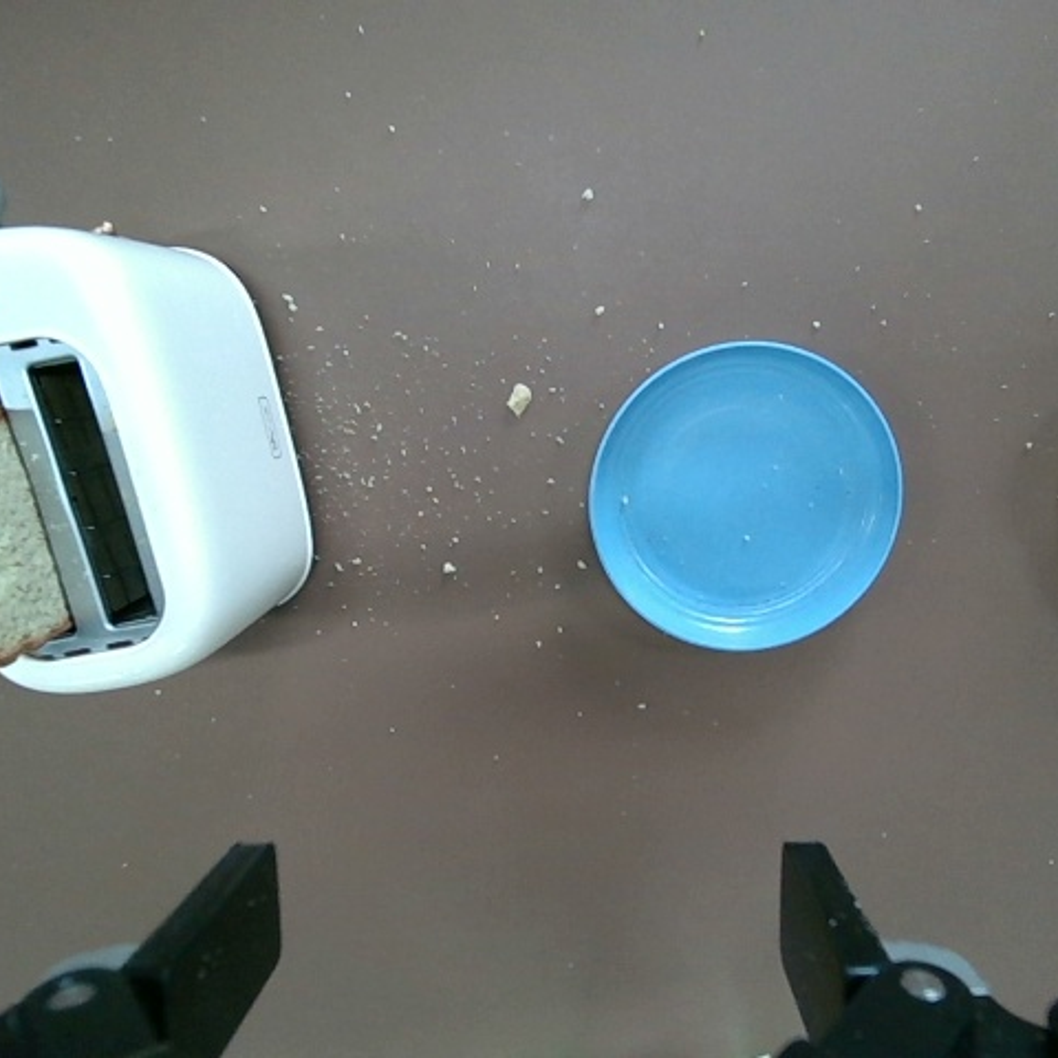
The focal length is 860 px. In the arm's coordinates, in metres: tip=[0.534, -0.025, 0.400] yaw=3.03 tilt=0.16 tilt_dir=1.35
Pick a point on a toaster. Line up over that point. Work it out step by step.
Toaster: pixel (186, 439)
Going straight down, the gripper lands at: (581, 481)
Gap right in the picture ≈ -0.186 m
Gap up in the picture ≈ 0.050 m
Picture right, in the arm's axes = (cos(yaw), sin(yaw)) = (cos(3.03), sin(3.03)) = (-0.994, 0.111)
Picture up, in the arm's axes = (-sin(yaw), cos(yaw)) = (-0.111, -0.994)
Move = gap right × picture right + gap up × picture up = -0.186 × (-0.994, 0.111) + 0.050 × (-0.111, -0.994) = (0.179, -0.070) m
New position = tip + move = (0.534, -0.025) + (0.179, -0.070) = (0.713, -0.095) m
Length of the move = √(0.179² + (-0.070)²) = 0.192 m
Lined up before the move (within 0.02 m)? 0.192 ≥ 0.02, so no
